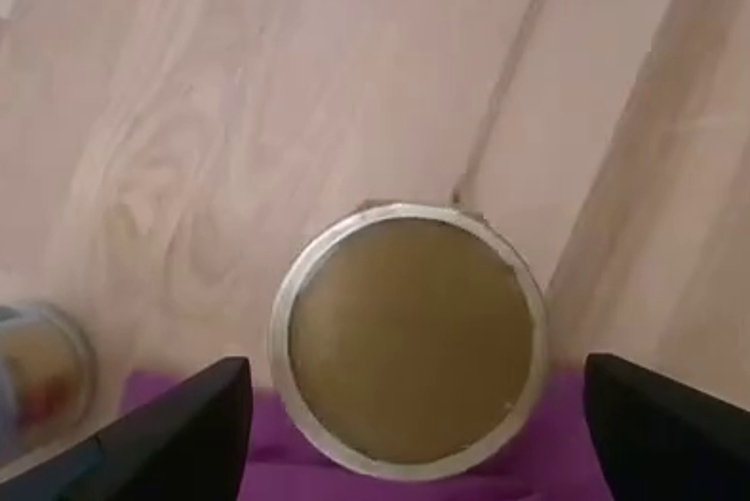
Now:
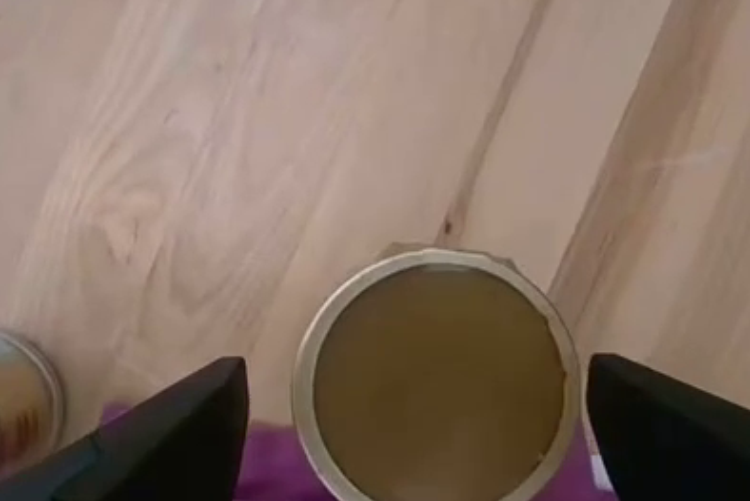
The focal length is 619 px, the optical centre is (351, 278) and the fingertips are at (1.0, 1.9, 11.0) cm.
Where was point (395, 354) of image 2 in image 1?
[367, 306]
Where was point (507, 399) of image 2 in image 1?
[477, 349]
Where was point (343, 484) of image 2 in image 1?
[316, 429]
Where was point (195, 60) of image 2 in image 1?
[207, 41]
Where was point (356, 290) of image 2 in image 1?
[328, 244]
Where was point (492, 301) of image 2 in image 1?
[461, 255]
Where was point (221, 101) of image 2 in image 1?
[233, 82]
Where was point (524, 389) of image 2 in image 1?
[493, 340]
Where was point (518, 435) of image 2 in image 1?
[488, 384]
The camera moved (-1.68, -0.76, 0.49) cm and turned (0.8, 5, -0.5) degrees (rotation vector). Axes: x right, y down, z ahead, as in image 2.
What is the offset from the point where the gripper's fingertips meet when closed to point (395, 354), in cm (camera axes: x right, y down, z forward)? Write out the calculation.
Match in image 1: (367, 306)
Lens distortion: small
Corrected for the turn = (367, 306) rotated by (-0.8, -5, 0.5) degrees = (313, 315)
Shift in x = 313 − 395 = -82 px
Pixels from centre = 313 − 351 = -38 px
Depth = (focal length × move right − pixels from centre × move ahead) ÷ shift = (619 × (-1.68) − (-38) × 0.49) ÷ (-82) = (-1039.92 − (-18.62)) ÷ (-82) = -1021.3 ÷ (-82) = 12.5 cm
Right of the camera = (x − centre x) × depth ÷ focal length = (395 − 351) × 12.5 ÷ 619 = 0.9 cm
Down from the camera = (y − centre y) × depth ÷ focal length = (354 − 278) × 12.5 ÷ 619 = 1.5 cm
From the fingertips = (right, down, depth) − fingertips = (0.9, 1.5, 12.5) − (1.0, 1.9, 11.0) = (-0.1, -0.4, 1.5) cm
Between the fingers? maybe
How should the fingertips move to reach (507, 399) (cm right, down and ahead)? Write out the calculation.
Match in image 1: (477, 349)
Lens distortion: small
Corrected for the turn = (477, 349) rotated by (-0.8, -5, 0.5) degrees = (421, 358)
Shift in x = 421 − 507 = -86 px
Pixels from centre = 421 − 351 = 70 px
Depth = (focal length × move right − pixels from centre × move ahead) ÷ shift = (619 × (-1.68) − 70 × 0.49) ÷ (-86) = (-1039.92 − 34.3) ÷ (-86) = -1074.22 ÷ (-86) = 12.5 cm
Right of the camera = (x − centre x) × depth ÷ focal length = (507 − 351) × 12.5 ÷ 619 = 3.2 cm
Down from the camera = (y − centre y) × depth ÷ focal length = (399 − 278) × 12.5 ÷ 619 = 2.4 cm
From the fingertips = (right, down, depth) − fingertips = (3.2, 2.4, 12.5) − (1.0, 1.9, 11.0) = (2.2, 0.5, 1.5) cm
Between the fingers? maybe
